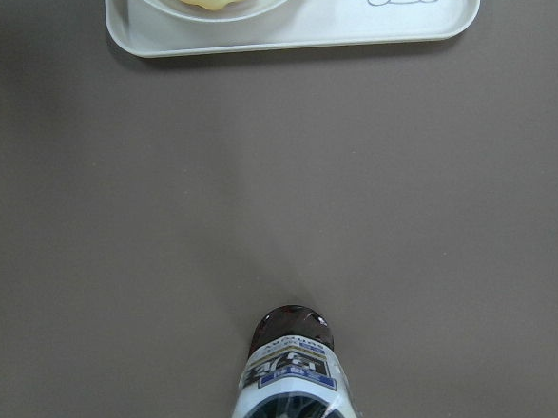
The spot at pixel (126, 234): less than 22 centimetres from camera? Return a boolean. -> False
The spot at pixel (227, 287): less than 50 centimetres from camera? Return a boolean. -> True
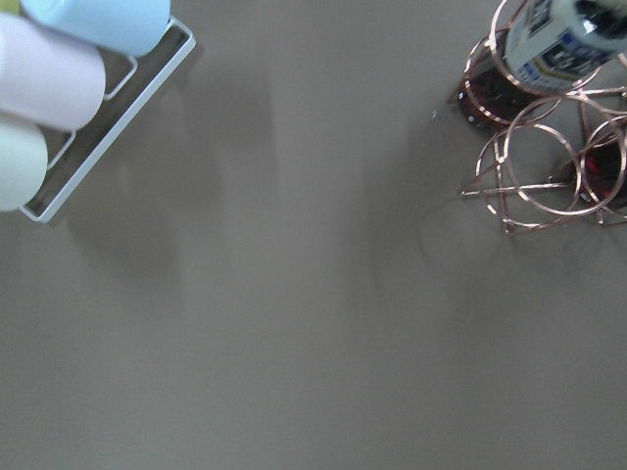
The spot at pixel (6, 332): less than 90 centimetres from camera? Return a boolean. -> True
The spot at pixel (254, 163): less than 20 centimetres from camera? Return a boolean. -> False
